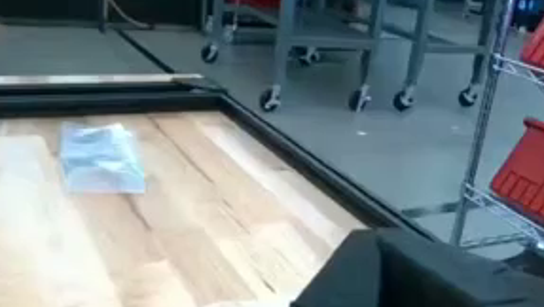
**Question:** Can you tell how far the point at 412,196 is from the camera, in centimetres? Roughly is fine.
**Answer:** Close to 242 cm.

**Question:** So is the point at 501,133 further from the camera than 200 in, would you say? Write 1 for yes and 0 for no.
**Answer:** 0

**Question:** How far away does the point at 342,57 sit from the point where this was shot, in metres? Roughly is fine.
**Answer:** The depth is 4.45 m.

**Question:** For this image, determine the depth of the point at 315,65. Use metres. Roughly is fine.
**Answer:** Roughly 4.35 m.

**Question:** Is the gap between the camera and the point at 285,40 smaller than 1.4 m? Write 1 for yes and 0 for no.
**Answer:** 0

